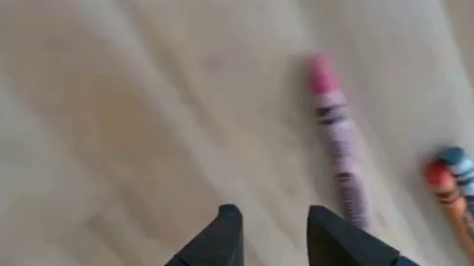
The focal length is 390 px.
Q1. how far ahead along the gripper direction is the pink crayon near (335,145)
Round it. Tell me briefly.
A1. 4 cm or so.

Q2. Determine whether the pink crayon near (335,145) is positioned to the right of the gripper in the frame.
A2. Yes.

